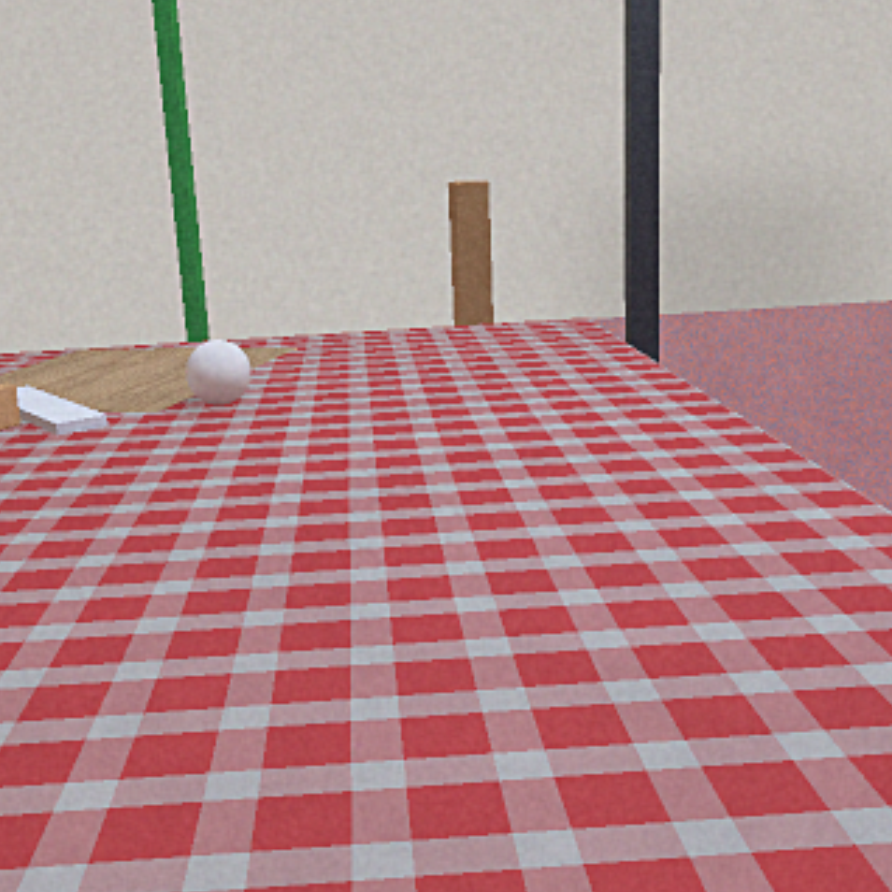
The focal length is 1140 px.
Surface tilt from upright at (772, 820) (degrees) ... 90
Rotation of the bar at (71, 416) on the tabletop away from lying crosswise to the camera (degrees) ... 52
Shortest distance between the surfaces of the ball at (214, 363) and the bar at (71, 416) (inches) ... 2.4
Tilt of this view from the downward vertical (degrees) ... 76
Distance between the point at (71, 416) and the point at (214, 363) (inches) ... 3.8
